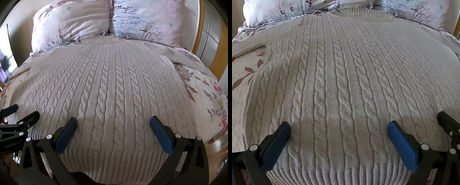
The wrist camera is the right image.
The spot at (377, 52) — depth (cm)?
Roughly 18.6 cm from the viewpoint.
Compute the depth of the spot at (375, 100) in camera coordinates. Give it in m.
About 0.128 m from the camera.
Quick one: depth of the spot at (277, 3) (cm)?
That's 25.4 cm.
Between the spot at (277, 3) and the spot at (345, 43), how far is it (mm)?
Somewhere around 319 mm.
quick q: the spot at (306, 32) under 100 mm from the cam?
No.
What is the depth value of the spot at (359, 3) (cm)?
Approximately 31.6 cm.
